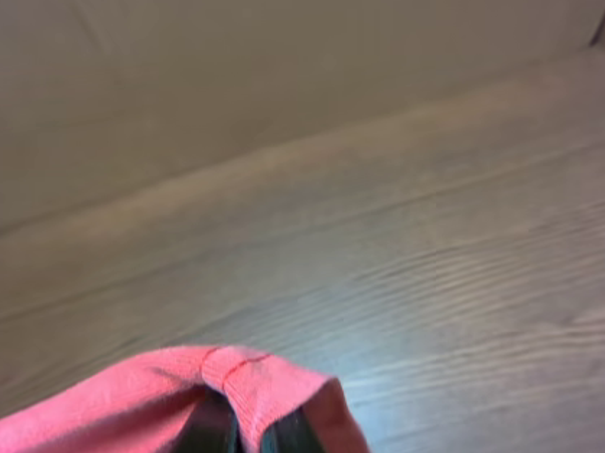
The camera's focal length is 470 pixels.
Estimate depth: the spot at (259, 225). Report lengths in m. 0.666
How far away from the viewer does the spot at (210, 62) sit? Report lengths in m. 0.572
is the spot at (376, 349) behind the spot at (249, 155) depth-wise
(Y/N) N
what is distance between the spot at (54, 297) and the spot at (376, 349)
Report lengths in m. 0.462
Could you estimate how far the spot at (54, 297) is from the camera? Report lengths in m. 0.655
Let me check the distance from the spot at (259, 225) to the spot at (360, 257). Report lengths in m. 0.149
